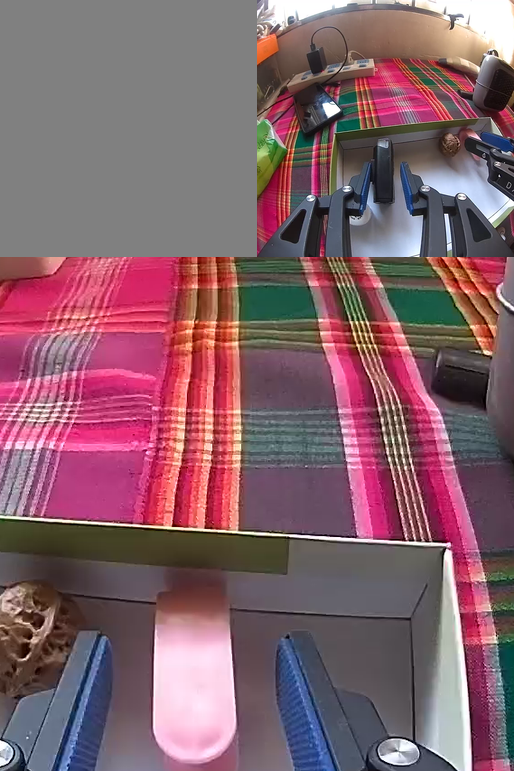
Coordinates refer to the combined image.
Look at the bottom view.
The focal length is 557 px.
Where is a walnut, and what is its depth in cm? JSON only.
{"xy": [23, 639], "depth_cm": 12.5}
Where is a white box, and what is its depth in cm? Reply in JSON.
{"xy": [428, 661], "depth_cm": 11.9}
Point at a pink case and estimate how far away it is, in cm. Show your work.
Location: (193, 689)
Opposite edges: (152, 685), (235, 682)
Apparent span = √((235 − 152)² + (685 − 682)²) = 83 px
Actual span ≈ 1.8 cm
Depth = focal length × actual span ÷ apparent span = 557 × 1.8 ÷ 83 = 12.1 cm
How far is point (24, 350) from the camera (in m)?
0.242
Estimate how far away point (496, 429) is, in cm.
17.1
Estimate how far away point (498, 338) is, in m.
0.154
